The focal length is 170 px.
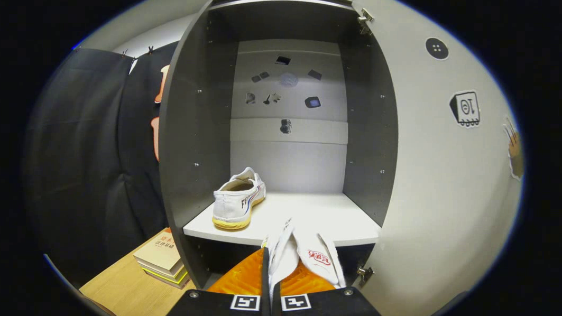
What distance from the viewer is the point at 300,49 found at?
0.49 m

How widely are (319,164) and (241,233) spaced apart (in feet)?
1.09

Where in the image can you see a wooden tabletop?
(128, 294)

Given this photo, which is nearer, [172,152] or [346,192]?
[172,152]

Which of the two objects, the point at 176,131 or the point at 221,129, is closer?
the point at 176,131

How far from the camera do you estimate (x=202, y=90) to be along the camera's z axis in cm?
29.9

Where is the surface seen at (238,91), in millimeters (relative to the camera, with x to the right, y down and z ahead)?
(-126, -240, 493)

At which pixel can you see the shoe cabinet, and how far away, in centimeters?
[194,155], 29.0 centimeters

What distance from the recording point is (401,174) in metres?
0.20

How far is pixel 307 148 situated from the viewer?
493 mm

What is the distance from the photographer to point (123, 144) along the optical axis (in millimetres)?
640

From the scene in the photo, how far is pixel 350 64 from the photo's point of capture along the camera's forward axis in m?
0.40

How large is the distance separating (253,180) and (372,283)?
0.31m

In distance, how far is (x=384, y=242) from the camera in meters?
0.20

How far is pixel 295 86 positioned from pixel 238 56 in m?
0.24

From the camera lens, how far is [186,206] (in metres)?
0.26

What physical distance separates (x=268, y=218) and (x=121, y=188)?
87.1 centimetres

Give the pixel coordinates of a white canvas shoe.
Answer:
(239, 198)

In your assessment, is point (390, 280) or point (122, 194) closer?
point (390, 280)

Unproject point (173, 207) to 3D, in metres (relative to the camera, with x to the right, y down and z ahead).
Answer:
(-0.163, 0.083, 0.217)
